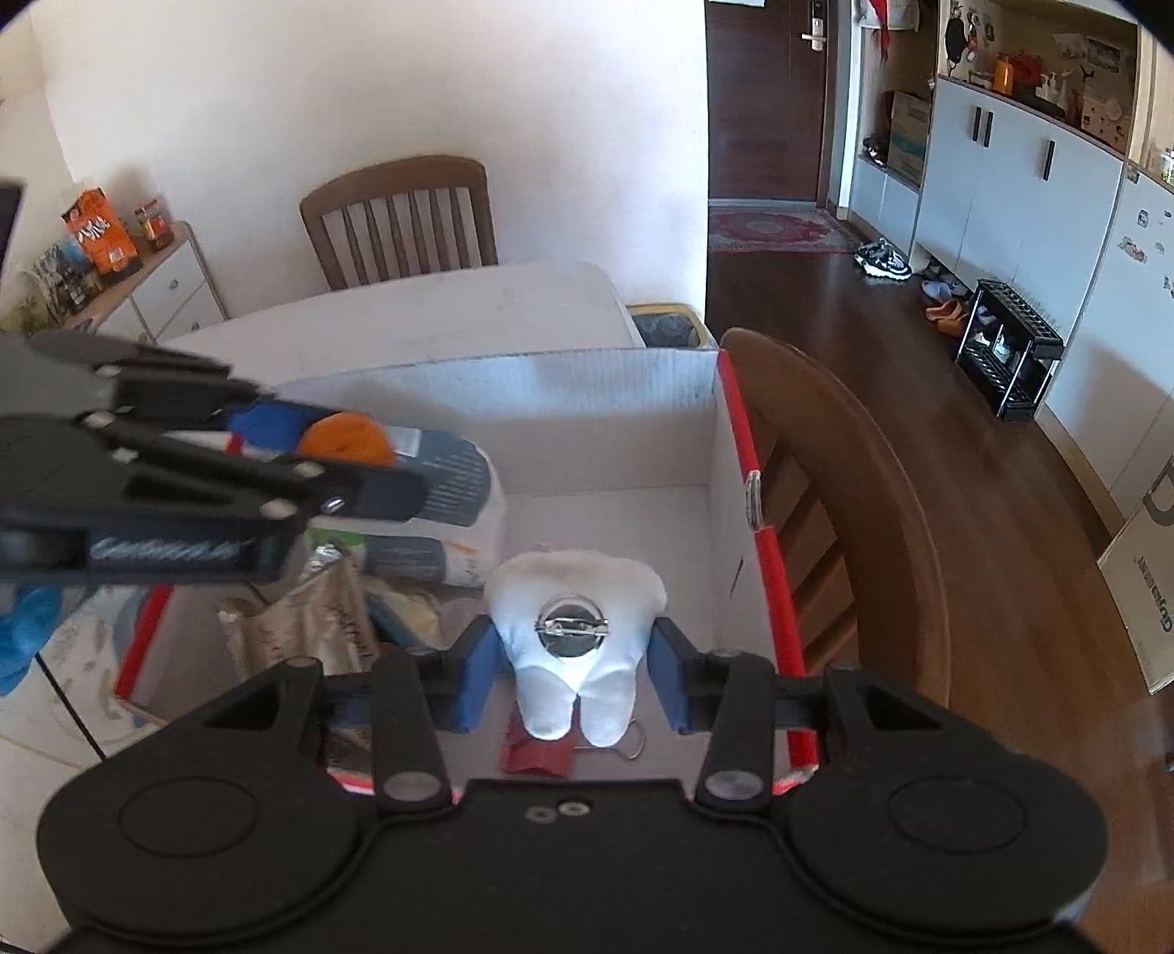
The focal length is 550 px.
Operator: If the wrist camera were aimed at the mandarin near (x=344, y=438), which way should it pan to aim at the metal pin badge, left or right?
Robot: right
Operator: A speaker who always confuses left and right asks for 'the left one' of the mandarin near (x=344, y=438) and the metal pin badge in this picture. Which do they actually want, the mandarin near (x=344, y=438) or the metal pin badge?
Robot: the metal pin badge
Operator: Which half of the frame is the worse place to drop a tool that must not touch the part of the crinkled foil bag near (x=322, y=609), right or left?
Robot: left
